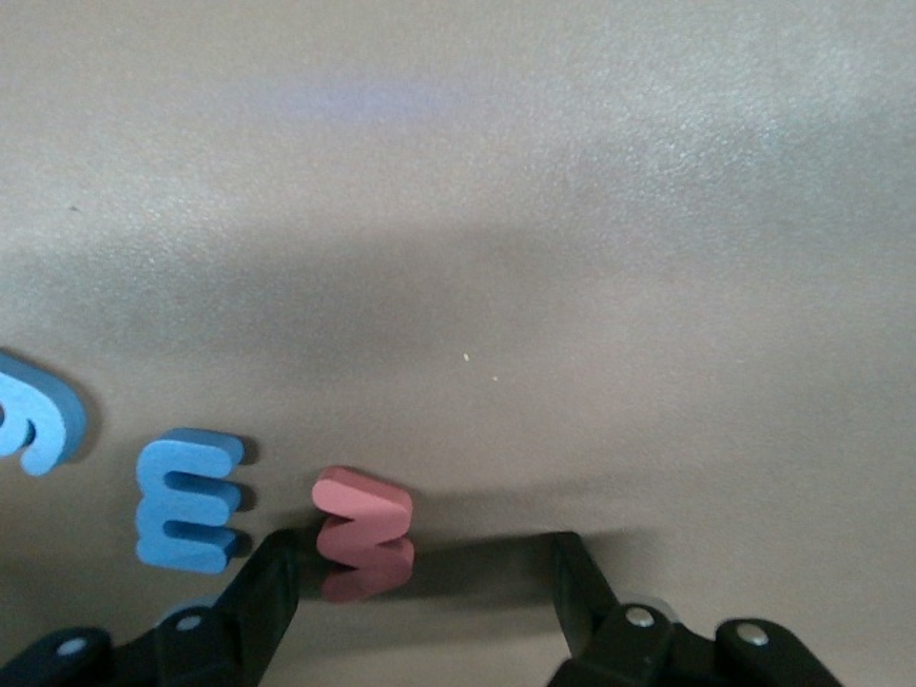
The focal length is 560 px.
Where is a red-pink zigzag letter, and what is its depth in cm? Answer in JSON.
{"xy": [364, 534], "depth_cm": 14.1}
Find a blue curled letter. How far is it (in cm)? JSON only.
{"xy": [37, 415], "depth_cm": 13.6}
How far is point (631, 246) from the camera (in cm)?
12.9
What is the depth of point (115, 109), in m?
0.126
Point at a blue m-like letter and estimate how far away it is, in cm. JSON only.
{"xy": [185, 497], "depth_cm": 14.0}
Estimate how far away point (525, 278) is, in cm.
13.2
